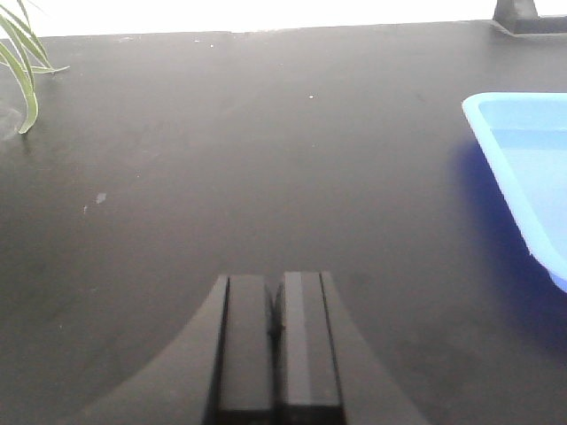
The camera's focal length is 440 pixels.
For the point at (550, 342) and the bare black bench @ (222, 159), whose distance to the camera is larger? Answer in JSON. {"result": "bare black bench @ (222, 159)"}
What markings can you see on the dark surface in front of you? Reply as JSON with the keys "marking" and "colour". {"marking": "small scattered specks", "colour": "pale grey or white"}
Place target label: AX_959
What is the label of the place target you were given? AX_959
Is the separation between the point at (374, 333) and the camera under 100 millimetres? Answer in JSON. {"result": false}
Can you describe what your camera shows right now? I'm looking over a dark, mostly empty surface with a few small pale specks on it. A light blue plastic container or tray is partly in view on the right, and some long, thin green leaves poke in at the top left. My dark gripper fingers are at the bottom, and the area beyond the far edge is bright white.
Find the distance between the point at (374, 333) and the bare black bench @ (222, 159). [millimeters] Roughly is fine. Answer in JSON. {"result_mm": 229}
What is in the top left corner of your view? Long, thin green plant leaves
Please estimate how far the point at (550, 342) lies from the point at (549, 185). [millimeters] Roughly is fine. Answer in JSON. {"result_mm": 162}
